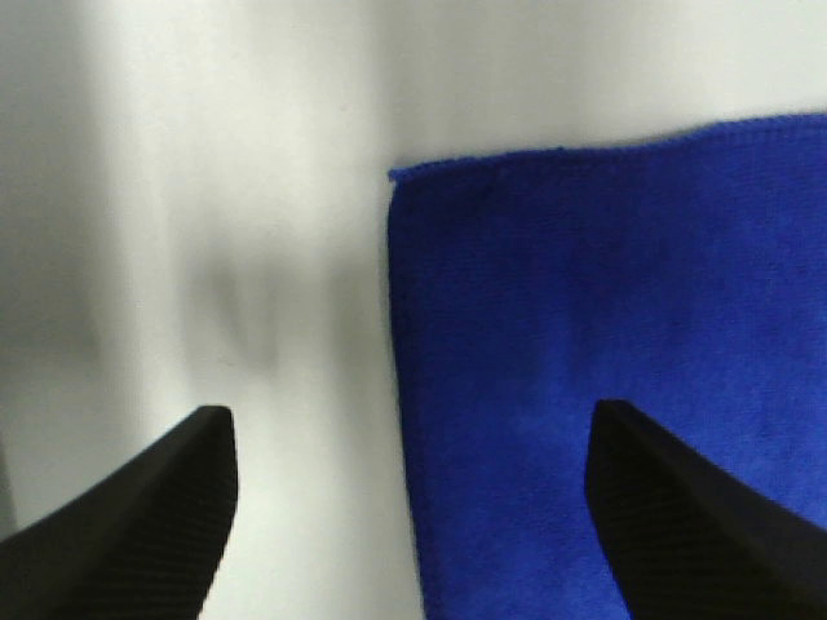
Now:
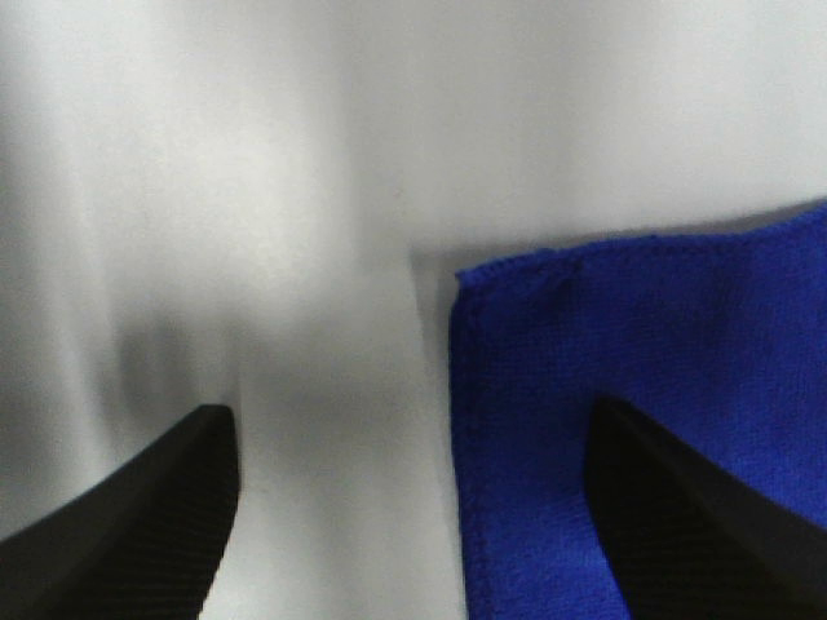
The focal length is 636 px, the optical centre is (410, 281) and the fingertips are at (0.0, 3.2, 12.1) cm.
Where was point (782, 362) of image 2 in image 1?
[677, 265]
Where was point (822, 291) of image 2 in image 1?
[712, 202]
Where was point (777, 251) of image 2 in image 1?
[669, 163]
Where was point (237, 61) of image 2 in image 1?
out of view
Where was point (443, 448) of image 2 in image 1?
[385, 334]
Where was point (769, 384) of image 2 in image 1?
[666, 284]
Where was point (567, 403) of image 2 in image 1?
[491, 296]
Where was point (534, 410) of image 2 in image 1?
[461, 301]
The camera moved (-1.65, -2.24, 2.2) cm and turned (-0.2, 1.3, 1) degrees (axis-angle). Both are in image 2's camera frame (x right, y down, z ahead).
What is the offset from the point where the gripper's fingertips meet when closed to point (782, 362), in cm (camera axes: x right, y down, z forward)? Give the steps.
In image 1: (677, 265)
Lens distortion: small
With the camera's turn undone = (677, 265) rotated by (0.2, -1.3, -1) degrees = (660, 258)
Parallax in x = 660 - 782 = -122 px
Pixels from centre = 660 - 410 = 250 px
Depth = (focal length × move right - pixels from centre × move ahead) / parallax = (636 × (-1.65) - 250 × 2.2) / (-122) = (-1049.4 - 550) / (-122) = -1599.4 / (-122) = 13.1 cm
Right of the camera = (x - centre x) × depth / focal length = (782 - 410) × 13.1 / 636 = 7.7 cm
Down from the camera = (y - centre y) × depth / focal length = (362 - 281) × 13.1 / 636 = 1.7 cm
Offset = (right, down, depth) - fingertips = (7.7, 1.7, 13.1) - (0.0, 3.2, 12.1) = (7.7, -1.5, 1.0) cm
Between the fingers? no
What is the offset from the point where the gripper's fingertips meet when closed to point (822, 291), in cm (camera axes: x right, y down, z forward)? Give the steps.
In image 1: (712, 202)
Lens distortion: small
With the camera's turn undone = (712, 202) rotated by (0.2, -1.3, -1) degrees = (693, 195)
Parallax in x = 693 - 822 = -129 px
Pixels from centre = 693 - 410 = 283 px
Depth = (focal length × move right - pixels from centre × move ahead) / parallax = (636 × (-1.65) - 283 × 2.2) / (-129) = (-1049.4 - 622.6) / (-129) = -1672 / (-129) = 13.0 cm
Right of the camera ≈ 8.3 cm
Down from the camera ≈ 0.2 cm
Offset = (right, down, depth) - fingertips = (8.3, 0.2, 13.0) - (0.0, 3.2, 12.1) = (8.3, -3.0, 0.9) cm
Between the fingers? no
